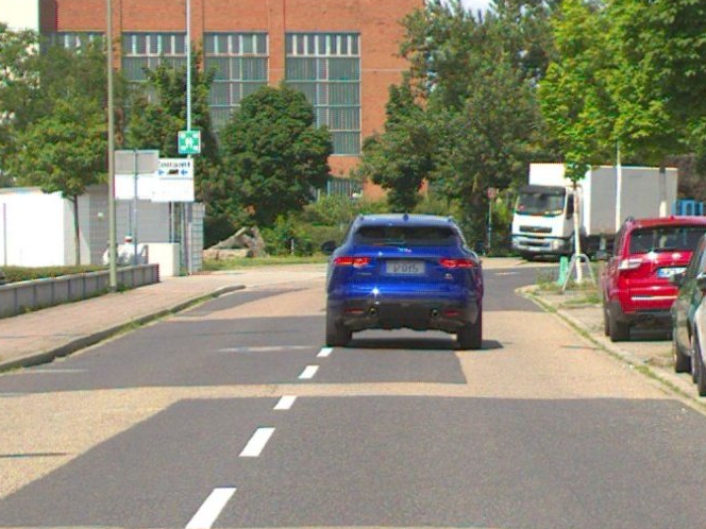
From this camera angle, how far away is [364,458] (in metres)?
23.0

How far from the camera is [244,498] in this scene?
19.8 m

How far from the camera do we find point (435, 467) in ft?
72.3

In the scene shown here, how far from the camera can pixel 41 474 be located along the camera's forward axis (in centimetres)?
2226

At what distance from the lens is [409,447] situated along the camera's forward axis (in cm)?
2414

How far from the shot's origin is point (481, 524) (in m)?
18.1
